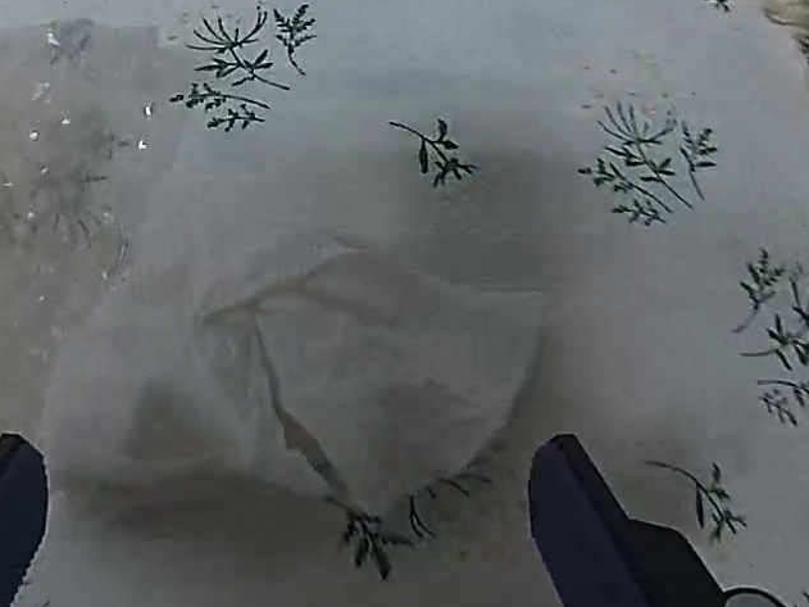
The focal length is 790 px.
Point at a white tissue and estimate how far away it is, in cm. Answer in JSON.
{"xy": [308, 365], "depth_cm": 16.4}
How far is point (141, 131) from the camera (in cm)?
20.6
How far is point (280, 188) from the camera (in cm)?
19.7
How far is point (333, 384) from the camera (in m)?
0.167
